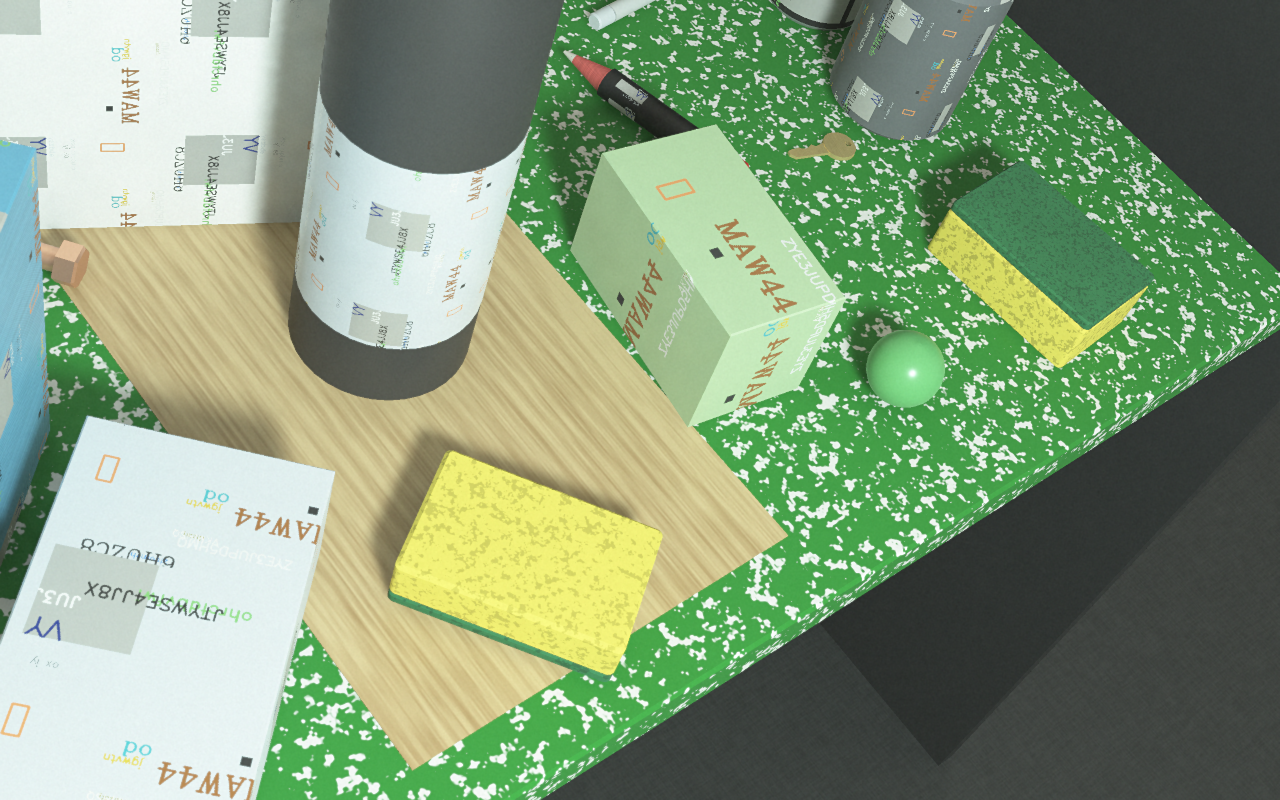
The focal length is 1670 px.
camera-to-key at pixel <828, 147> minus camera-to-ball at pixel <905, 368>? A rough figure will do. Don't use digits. Thirteen centimetres.
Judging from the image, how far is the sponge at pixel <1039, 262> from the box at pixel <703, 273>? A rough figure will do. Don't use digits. Twenty-two centimetres.
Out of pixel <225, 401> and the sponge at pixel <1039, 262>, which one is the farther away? The sponge at pixel <1039, 262>.
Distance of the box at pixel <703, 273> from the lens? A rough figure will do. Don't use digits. Seventy-eight centimetres.
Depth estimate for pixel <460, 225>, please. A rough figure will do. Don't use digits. Seventy centimetres.
